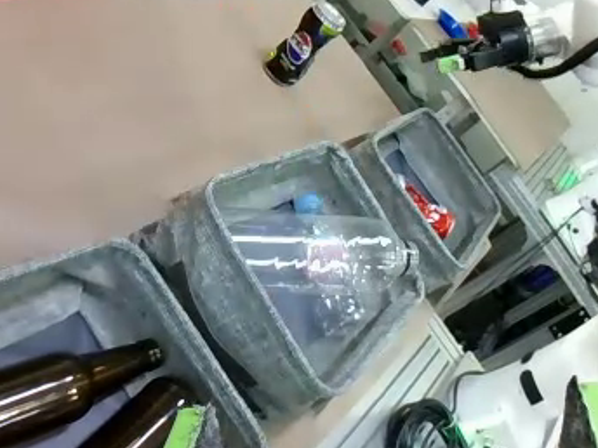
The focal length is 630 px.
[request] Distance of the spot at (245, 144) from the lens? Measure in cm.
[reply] 82.4
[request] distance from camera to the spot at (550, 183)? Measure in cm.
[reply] 213.2
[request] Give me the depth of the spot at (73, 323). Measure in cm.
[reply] 48.6
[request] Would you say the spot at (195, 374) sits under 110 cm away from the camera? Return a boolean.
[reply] true
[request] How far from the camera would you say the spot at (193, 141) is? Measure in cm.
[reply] 75.3
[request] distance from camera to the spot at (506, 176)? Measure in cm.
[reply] 187.0
